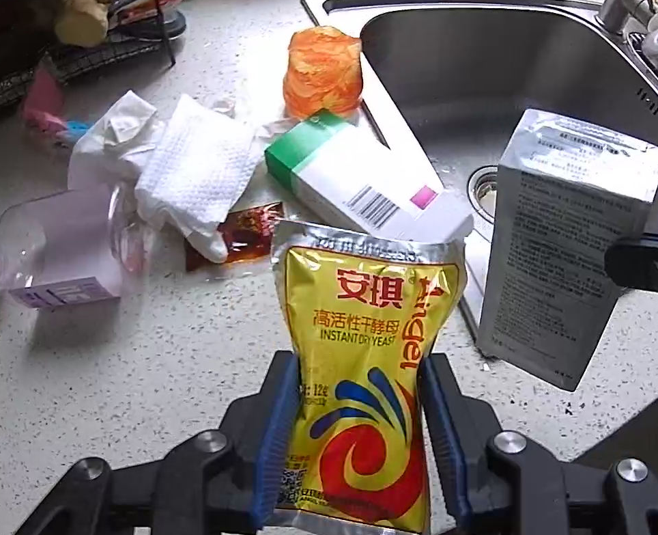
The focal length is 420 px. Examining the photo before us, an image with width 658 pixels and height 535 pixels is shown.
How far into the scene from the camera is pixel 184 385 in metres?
0.224

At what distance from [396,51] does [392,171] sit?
0.942ft

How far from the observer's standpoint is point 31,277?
0.229m

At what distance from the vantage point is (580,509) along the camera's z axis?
0.062 metres

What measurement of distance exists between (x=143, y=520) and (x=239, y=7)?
469 mm

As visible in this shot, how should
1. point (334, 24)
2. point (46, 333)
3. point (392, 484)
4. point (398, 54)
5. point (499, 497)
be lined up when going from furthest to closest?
point (398, 54)
point (334, 24)
point (46, 333)
point (392, 484)
point (499, 497)

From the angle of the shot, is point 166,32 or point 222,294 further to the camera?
point 166,32

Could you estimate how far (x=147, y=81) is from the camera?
332 millimetres

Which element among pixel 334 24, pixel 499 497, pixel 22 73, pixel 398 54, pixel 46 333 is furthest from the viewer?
pixel 398 54

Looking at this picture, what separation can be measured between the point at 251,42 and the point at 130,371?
0.313 metres

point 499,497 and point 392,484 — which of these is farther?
point 392,484

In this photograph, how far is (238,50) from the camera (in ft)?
1.157

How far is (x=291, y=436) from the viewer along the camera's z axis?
0.353ft

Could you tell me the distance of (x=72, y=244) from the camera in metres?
0.221

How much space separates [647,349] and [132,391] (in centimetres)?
34.9

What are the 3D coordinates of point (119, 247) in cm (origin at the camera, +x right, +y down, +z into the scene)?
(-12.8, -1.1, 23.2)

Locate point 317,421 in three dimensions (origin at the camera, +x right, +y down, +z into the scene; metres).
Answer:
(-0.003, 0.042, 0.108)

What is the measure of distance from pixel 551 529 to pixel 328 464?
0.207 ft

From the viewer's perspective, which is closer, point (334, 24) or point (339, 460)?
point (339, 460)

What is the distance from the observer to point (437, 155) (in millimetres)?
556

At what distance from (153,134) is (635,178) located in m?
0.273

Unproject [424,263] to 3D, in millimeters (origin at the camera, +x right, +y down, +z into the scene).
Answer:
(28, -1, 121)

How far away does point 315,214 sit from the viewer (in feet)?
0.899
